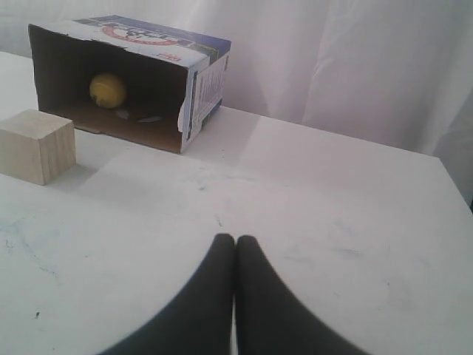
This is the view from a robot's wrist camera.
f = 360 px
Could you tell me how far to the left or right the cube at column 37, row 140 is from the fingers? Left by 8.3 in.
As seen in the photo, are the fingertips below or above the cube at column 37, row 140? Below.
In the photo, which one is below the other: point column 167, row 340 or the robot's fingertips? Point column 167, row 340.
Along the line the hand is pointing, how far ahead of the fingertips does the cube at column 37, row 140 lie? Around 11.1 in.
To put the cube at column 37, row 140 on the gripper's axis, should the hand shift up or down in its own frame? Down.
